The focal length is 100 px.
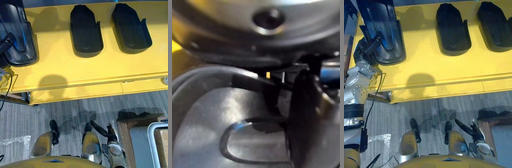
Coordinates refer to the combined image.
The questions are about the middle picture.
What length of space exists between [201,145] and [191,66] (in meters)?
0.06

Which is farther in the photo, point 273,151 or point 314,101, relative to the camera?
point 273,151

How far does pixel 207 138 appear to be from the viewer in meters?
0.09

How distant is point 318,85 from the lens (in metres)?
0.04

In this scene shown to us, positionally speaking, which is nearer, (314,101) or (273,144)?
(314,101)

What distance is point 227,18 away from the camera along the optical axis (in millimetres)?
44

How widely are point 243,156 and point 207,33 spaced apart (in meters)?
0.10

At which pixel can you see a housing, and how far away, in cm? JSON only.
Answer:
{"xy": [198, 122], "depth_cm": 8.9}

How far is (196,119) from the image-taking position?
8.8cm

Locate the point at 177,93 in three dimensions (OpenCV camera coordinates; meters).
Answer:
(-0.050, 0.006, 0.073)

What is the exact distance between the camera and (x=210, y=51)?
0.199 ft

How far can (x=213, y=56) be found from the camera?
6.4cm

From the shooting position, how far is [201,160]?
0.291ft

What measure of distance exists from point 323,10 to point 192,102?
0.312 ft

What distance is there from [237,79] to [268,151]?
0.07 m

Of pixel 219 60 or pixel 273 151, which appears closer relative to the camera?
pixel 219 60

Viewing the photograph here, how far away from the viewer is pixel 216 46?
5.8cm

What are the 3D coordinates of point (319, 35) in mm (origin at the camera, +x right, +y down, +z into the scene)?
(27, -20, 42)
